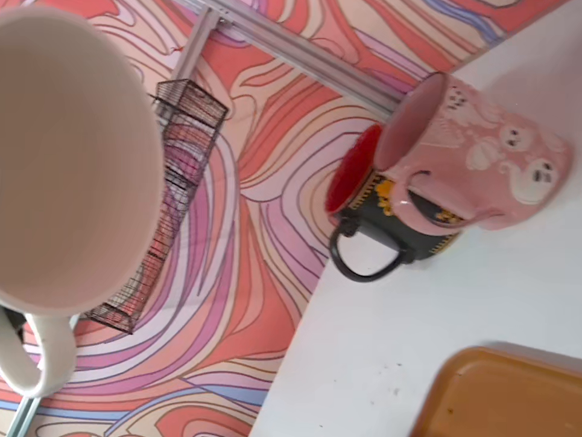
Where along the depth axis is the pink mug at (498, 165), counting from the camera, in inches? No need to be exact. 15 inches
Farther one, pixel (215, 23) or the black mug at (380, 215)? pixel (215, 23)
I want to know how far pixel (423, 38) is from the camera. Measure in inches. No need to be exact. 28 inches
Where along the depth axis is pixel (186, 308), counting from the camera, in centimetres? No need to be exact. 72 centimetres
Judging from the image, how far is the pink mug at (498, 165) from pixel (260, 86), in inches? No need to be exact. 20 inches
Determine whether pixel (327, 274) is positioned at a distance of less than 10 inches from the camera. no
